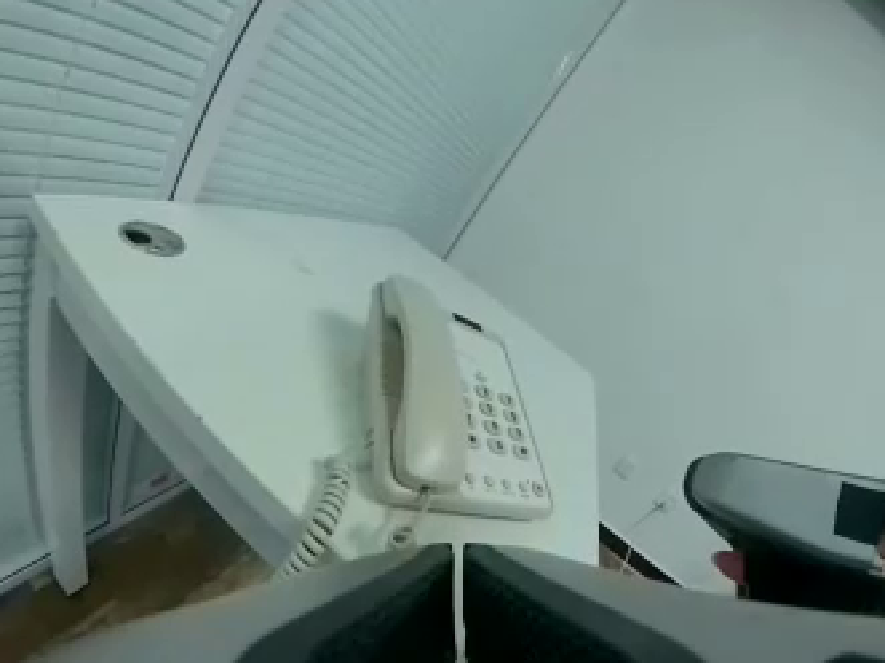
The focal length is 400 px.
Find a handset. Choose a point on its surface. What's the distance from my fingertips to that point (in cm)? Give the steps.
Where the fingertips would meet: pixel (488, 535), depth ~ 11.0 cm
Handset: pixel (410, 343), depth ~ 28.4 cm
Forward = object depth - fingertip depth = 28.4 - 11.0 = 17.4 cm
Right of the fingertips ~ -4.4 cm
Down from the fingertips ~ -5.8 cm
Straight-line distance = sqrt(forward**2 + right**2 + down**2) = sqrt(17.4**2 + (-4.4)**2 + (-5.8)**2) = 18.9 cm
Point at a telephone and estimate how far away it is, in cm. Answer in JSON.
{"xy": [450, 423], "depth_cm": 25.9}
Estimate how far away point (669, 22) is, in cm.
109.6
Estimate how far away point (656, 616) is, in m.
0.064
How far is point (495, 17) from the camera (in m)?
0.704
